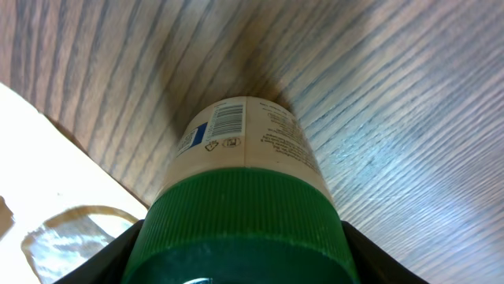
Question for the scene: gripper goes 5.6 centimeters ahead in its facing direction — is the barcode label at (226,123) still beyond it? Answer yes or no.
No
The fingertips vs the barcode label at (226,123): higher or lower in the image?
Lower
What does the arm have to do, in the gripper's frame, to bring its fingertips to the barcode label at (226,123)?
0.9 centimeters to the left, then 3.6 centimeters up, then 2.2 centimeters forward
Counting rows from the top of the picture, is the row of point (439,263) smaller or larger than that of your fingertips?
Larger
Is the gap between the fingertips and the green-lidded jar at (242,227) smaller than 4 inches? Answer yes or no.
Yes
